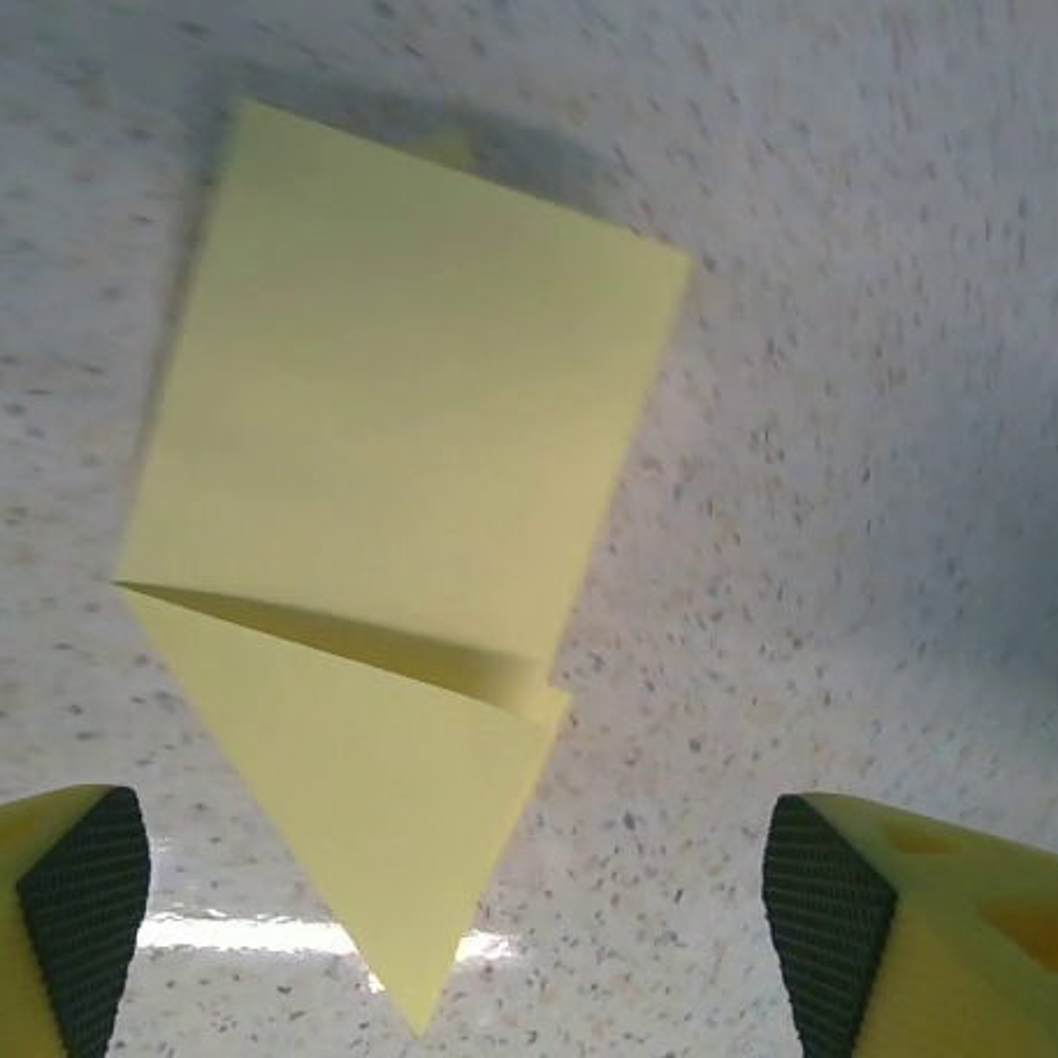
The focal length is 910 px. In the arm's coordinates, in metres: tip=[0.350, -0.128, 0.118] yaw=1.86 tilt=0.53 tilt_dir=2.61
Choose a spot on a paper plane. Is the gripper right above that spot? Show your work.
Paper plane: pixel (400, 574)
Going straight down, the gripper lands at: (259, 608)
Error right in the image: about 0.028 m
Error up in the image: about 0.006 m
Image right, in the arm's axes = (cos(yaw), sin(yaw)) = (cos(1.86), sin(1.86)) = (-0.285, 0.958)
Image up, in the arm's axes = (-sin(yaw), cos(yaw)) = (-0.958, -0.285)
Move = error right * image right + error up * image up = 0.028 * (-0.285, 0.958) + 0.006 * (-0.958, -0.285) = (-0.014, 0.025) m
Goal = tip + move = (0.350, -0.128) + (-0.014, 0.025) = (0.336, -0.103) m
Distance to move = sqrt((-0.014)^2 + 0.025^2) = 0.029 m
Lined up (within 0.02 m)? 0.029 >= 0.02, so no
